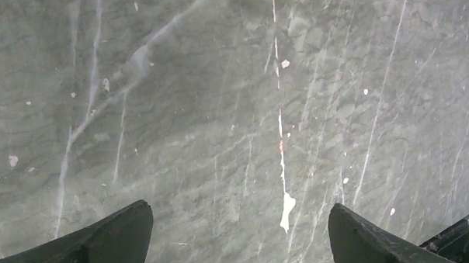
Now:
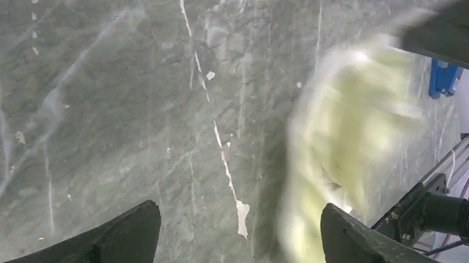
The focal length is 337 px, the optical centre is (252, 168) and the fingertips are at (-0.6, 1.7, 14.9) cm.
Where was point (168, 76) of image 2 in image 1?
[246, 55]
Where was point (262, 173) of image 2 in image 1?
[314, 171]
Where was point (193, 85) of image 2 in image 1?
[268, 70]
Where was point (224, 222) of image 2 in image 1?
[269, 211]
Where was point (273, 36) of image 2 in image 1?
[350, 38]
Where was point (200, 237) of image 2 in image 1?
[244, 221]
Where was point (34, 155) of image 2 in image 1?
[114, 104]
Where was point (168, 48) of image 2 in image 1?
[252, 29]
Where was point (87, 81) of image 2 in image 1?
[174, 45]
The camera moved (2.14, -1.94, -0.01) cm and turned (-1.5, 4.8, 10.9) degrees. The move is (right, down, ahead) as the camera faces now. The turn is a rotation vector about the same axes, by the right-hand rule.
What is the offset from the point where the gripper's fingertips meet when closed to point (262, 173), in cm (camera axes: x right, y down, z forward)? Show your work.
In image 1: (314, 171)
Lens distortion: small
Corrected for the turn = (314, 171) rotated by (1.5, -4.8, -10.9) degrees = (284, 153)
Parallax in x = 284 − 262 = 22 px
Pixels from centre = 284 − 252 = 32 px
Depth = (focal length × move right − pixels from centre × move ahead) / parallax = (337 × 2.14 − 32 × (-0.01)) / 22 = (721.18 − (-0.32)) / 22 = 721.5 / 22 = 32.8 cm
Right of the camera = (x − centre x) × depth / focal length = (262 − 252) × 32.8 / 337 = 1.0 cm
Down from the camera = (y − centre y) × depth / focal length = (173 − 168) × 32.8 / 337 = 0.5 cm
From the fingertips = (right, down, depth) − fingertips = (1.0, 0.5, 32.8) − (-0.6, 1.7, 14.9) = (1.6, -1.2, 17.9) cm
If I closed now, would that point be between the fingertips? no
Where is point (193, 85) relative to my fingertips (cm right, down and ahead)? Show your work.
In image 1: (268, 70)
Lens distortion: small
Corrected for the turn = (268, 70) rotated by (1.5, -4.8, -10.9) degrees = (220, 62)
Parallax in x = 220 − 193 = 27 px
Pixels from centre = 220 − 252 = -32 px
Depth = (focal length × move right − pixels from centre × move ahead) / parallax = (337 × 2.14 − (-32) × (-0.01)) / 27 = (721.18 − 0.32) / 27 = 720.86 / 27 = 26.7 cm
Right of the camera = (x − centre x) × depth / focal length = (193 − 252) × 26.7 / 337 = -4.7 cm
Down from the camera = (y − centre y) × depth / focal length = (85 − 168) × 26.7 / 337 = -6.6 cm
From the fingertips = (right, down, depth) − fingertips = (-4.7, -6.6, 26.7) − (-0.6, 1.7, 14.9) = (-4.1, -8.3, 11.8) cm
If I closed now, would that point be between the fingertips? no
